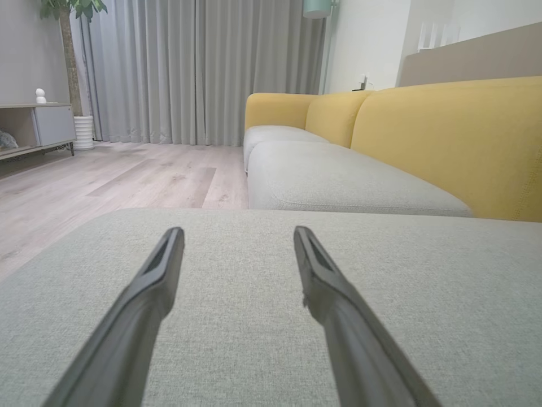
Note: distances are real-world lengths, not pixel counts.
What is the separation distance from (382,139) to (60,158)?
109.30 inches

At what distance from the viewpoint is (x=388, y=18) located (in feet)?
6.61

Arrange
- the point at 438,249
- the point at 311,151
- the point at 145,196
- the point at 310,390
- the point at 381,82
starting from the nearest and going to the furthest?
the point at 310,390, the point at 438,249, the point at 311,151, the point at 145,196, the point at 381,82

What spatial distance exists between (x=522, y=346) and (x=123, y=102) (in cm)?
414.9

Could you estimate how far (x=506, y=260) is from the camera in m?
0.38

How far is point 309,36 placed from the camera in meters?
3.52

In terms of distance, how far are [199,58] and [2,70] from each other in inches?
81.28

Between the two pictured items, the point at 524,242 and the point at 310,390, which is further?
the point at 524,242

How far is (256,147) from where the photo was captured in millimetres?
1562

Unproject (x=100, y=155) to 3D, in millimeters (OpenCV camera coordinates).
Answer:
(-1793, -516, 2725)

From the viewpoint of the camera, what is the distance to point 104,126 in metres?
3.53

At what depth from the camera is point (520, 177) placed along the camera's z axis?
0.72m

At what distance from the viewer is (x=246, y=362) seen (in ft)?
0.67

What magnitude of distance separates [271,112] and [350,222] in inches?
101.12

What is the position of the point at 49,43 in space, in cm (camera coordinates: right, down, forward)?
(-228.9, -167.6, 259.7)

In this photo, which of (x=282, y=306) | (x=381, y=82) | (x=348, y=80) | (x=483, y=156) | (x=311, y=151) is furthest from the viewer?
(x=348, y=80)

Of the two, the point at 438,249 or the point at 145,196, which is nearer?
the point at 438,249

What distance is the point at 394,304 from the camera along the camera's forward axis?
280 mm

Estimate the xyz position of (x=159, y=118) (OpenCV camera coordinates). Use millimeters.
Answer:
(-1499, -1142, 3597)

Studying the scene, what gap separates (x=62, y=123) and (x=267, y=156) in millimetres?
2288

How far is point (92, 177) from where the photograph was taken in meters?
1.95

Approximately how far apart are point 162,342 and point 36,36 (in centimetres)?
355.0

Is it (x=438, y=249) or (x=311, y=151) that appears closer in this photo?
(x=438, y=249)
